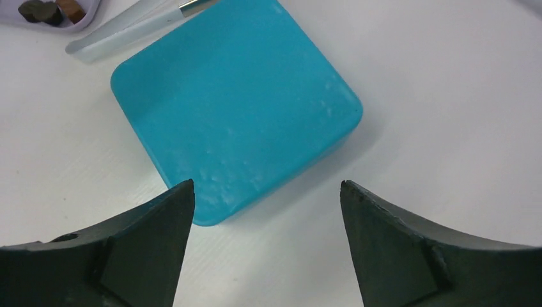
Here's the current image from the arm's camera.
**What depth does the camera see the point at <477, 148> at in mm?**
About 290 millimeters.

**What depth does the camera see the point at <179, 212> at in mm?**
About 124 millimeters.

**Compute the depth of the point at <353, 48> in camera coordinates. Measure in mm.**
About 324 millimeters.

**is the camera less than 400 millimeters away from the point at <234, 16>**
Yes.

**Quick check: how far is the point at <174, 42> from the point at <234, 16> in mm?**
About 64 millimeters.

